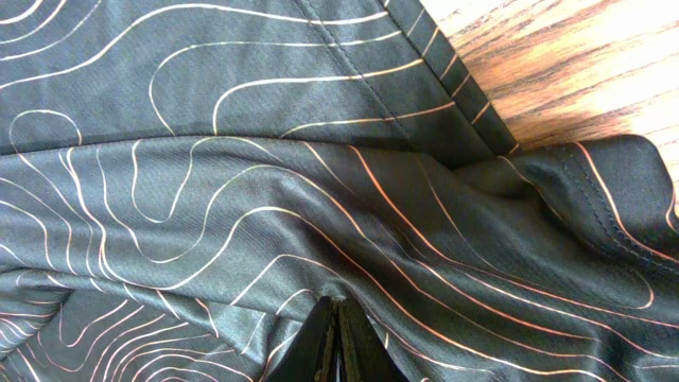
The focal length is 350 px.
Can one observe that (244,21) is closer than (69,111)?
Yes

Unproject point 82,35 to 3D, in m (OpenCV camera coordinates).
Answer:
(-0.095, -0.058, 0.127)

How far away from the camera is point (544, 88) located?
0.314 ft

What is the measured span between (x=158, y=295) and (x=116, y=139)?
70 mm

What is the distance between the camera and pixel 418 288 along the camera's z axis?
12.3 centimetres

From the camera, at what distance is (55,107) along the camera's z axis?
144 mm

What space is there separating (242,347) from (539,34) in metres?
0.17

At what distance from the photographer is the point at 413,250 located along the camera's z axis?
0.388ft

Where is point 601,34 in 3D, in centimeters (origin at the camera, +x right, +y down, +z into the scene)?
(6.8, -4.0, 8.8)

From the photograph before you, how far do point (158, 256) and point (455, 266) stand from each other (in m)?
0.12

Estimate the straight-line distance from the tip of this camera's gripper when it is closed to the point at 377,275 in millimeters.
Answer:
32

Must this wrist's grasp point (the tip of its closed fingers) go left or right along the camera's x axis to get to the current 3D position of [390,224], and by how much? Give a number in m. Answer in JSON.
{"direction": "right", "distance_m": 0.019}

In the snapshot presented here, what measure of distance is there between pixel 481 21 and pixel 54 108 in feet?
0.55

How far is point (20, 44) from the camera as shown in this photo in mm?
136

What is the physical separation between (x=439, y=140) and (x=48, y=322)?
255 millimetres

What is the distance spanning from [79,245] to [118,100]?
72mm

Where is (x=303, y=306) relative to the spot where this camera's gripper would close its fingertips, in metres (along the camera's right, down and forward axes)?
(-0.012, 0.009, 0.034)

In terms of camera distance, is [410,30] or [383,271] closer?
[410,30]

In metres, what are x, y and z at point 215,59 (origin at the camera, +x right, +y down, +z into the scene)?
(-0.041, -0.044, 0.117)

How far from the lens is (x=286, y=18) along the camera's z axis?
106 millimetres

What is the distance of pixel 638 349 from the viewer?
0.359ft

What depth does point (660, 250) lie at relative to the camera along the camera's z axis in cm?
9.8

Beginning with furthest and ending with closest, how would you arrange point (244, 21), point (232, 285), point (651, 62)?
point (232, 285)
point (244, 21)
point (651, 62)

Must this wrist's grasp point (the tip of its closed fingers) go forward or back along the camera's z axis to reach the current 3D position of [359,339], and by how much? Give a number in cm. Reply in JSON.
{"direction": "back", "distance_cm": 2.7}

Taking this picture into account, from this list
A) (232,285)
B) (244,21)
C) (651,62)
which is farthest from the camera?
(232,285)

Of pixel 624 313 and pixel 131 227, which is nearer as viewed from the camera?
pixel 624 313

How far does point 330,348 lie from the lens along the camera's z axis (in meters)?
0.07
